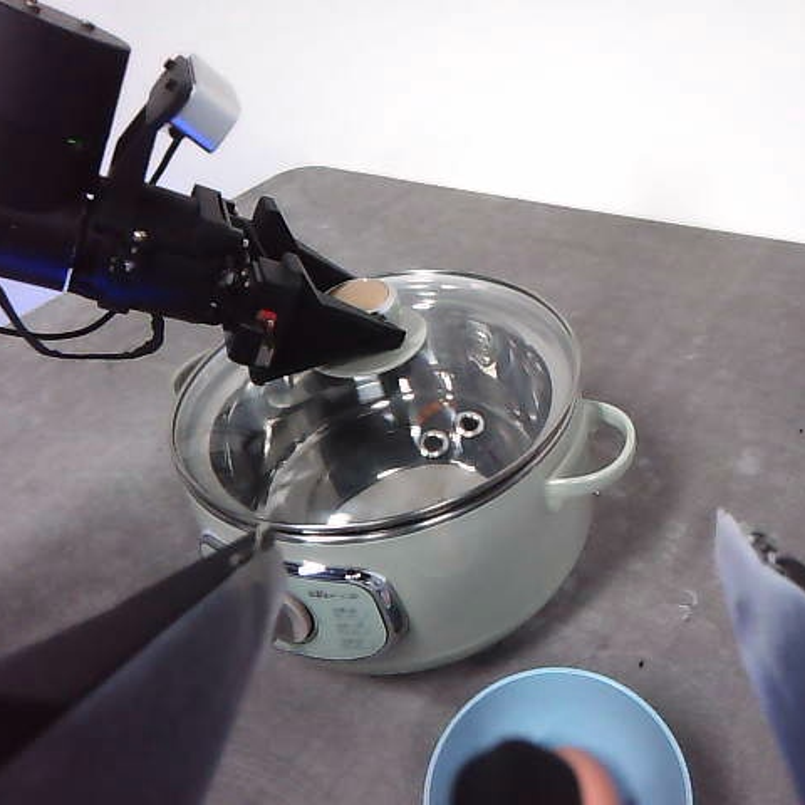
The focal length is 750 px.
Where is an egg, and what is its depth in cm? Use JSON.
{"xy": [584, 779], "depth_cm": 37.8}
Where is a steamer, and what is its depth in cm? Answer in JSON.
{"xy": [460, 577], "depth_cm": 38.6}
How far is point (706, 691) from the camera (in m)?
0.43
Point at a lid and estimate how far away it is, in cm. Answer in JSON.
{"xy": [473, 376], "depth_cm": 52.5}
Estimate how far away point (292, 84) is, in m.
1.01
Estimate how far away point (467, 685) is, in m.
0.44
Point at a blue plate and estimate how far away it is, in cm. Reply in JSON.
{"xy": [633, 713], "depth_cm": 37.2}
